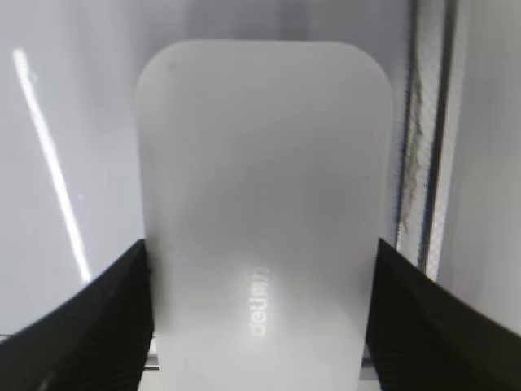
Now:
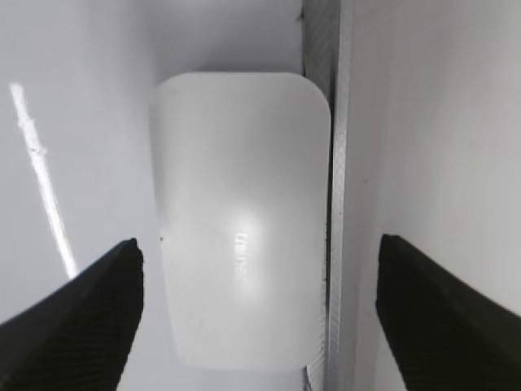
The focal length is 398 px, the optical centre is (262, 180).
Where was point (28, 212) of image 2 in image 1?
out of view
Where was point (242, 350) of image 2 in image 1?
out of view
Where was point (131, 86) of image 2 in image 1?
out of view
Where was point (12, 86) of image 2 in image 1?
out of view
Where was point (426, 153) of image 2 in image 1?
out of view
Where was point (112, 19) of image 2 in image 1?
out of view
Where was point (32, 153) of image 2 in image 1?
out of view
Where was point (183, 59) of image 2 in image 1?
out of view
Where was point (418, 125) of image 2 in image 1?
out of view
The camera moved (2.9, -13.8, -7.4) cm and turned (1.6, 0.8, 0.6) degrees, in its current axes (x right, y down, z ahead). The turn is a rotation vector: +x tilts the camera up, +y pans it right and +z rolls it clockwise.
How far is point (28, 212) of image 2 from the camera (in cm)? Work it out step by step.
In image 1: out of view, so can't triangulate
Depth by eye ≈ 19.3 cm
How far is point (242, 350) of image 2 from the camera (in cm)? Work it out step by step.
In image 1: out of view, so can't triangulate
Depth by eye ≈ 17.0 cm
